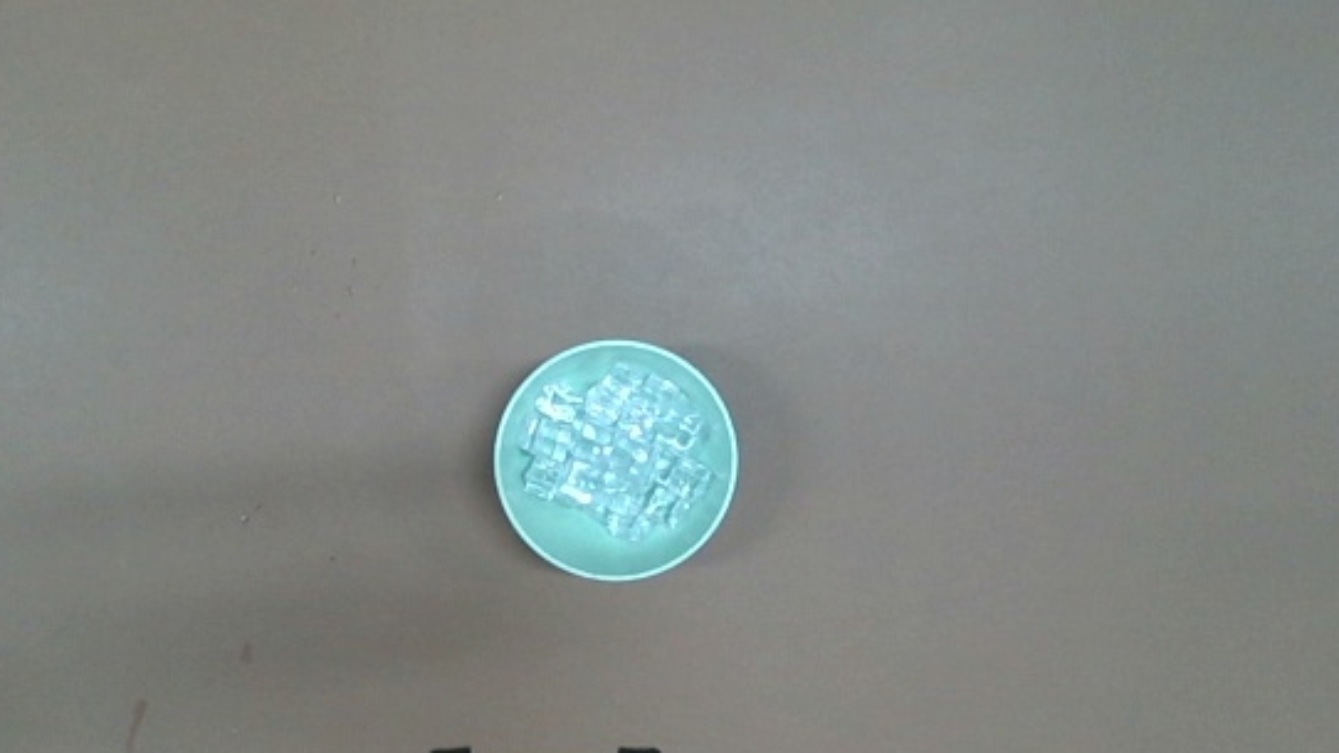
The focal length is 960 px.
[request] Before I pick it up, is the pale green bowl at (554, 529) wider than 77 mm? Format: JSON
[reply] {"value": true}
